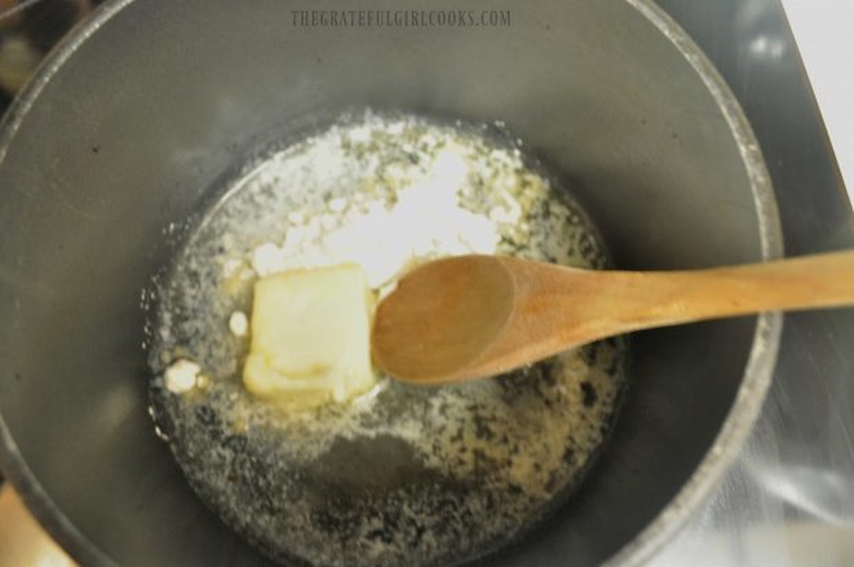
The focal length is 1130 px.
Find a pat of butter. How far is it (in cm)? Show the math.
Pixel: (311, 336)
Edges: (285, 402), (339, 266)
Size in the image = √((339 - 285)² + (402 - 266)²) = 146 px
Real size ≈ 4.0 cm
Distance from the camera = focal length × real size / size in the image = 1130 × 4.0 / 146 = 31.0 cm
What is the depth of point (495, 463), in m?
0.306
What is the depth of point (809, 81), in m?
0.300
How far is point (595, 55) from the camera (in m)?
0.300
